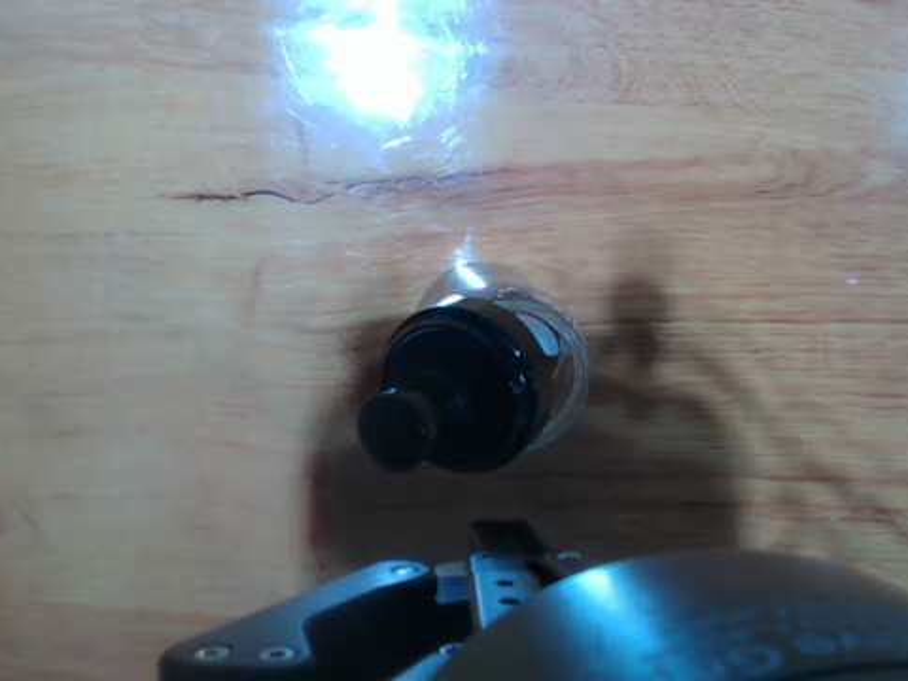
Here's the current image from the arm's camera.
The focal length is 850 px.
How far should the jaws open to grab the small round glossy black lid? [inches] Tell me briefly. About 2.3 inches, judging by the image.
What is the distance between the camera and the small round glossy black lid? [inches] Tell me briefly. Depth: 11.5 inches.
